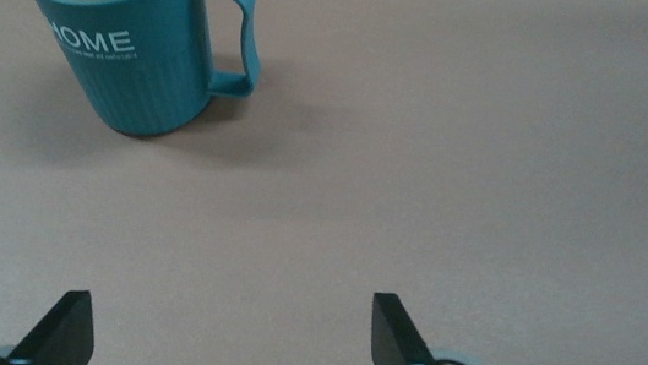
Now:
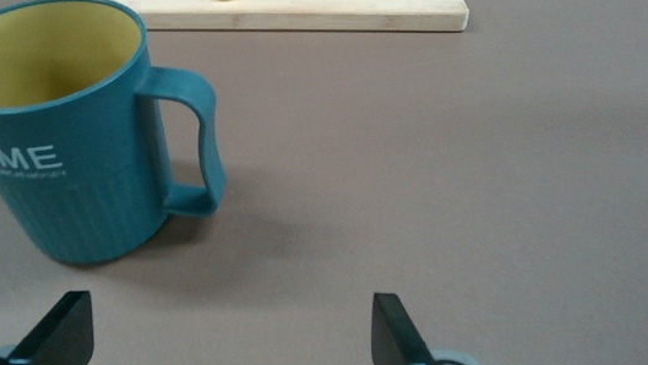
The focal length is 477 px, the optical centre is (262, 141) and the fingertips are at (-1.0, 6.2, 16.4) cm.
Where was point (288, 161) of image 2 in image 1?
[312, 54]
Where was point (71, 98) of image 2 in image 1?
out of view
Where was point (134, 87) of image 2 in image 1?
out of view
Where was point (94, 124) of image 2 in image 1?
[160, 14]
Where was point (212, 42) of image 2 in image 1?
out of view
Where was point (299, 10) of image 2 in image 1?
out of view
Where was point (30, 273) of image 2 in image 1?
[101, 141]
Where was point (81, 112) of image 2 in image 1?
[150, 4]
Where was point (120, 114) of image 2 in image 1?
[179, 7]
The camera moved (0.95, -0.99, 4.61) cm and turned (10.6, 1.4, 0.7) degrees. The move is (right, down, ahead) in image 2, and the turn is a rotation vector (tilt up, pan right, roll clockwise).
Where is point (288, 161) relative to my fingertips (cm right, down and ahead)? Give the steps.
Same point in image 1: (312, 54)
Lens distortion: small
Corrected for the turn = (312, 54) rotated by (-10.6, -1.4, -0.7) degrees = (299, 143)
Disparity in y = 143 − 161 = -18 px
Pixels from centre = 143 − 141 = 2 px
Depth = (focal length × move down − pixels from centre × move ahead) ÷ disparity = (477 × (-0.99) − 2 × 4.61) ÷ (-18) = (-472.23 − 9.22) ÷ (-18) = -481.45 ÷ (-18) = 26.7 cm
Right of the camera = (x − centre x) × depth ÷ focal length = (288 − 262) × 26.7 ÷ 477 = 1.5 cm
Down from the camera = (y − centre y) × depth ÷ focal length = (161 − 141) × 26.7 ÷ 477 = 1.1 cm
Offset = (right, down, depth) − fingertips = (1.5, 1.1, 26.7) − (-1.0, 6.2, 16.4) = (2.5, -5.1, 10.3) cm
Between the fingers? no
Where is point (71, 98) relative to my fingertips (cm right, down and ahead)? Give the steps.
Same point in image 1: out of view, so can't triangulate
Estimated depth ≈ 16.1 cm
Right of the camera = (x − centre x) × depth ÷ focal length = (71 − 262) × 16.1 ÷ 477 = -6.4 cm
Down from the camera = (y − centre y) × depth ÷ focal length = (98 − 141) × 16.1 ÷ 477 = -1.5 cm
Offset = (right, down, depth) − fingertips = (-6.4, -1.5, 16.1) − (-1.0, 6.2, 16.4) = (-5.4, -7.7, -0.3) cm
Between the fingers? no
